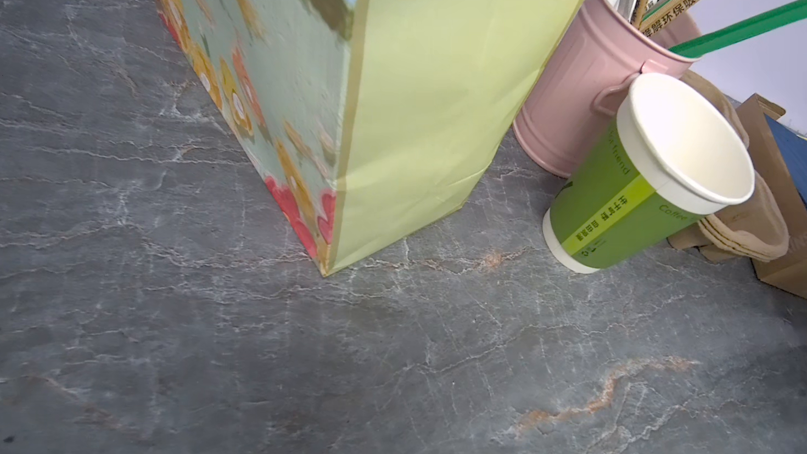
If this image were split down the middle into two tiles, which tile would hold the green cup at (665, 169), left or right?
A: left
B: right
B
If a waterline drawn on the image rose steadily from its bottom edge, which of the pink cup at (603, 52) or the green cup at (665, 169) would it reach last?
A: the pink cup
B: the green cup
A
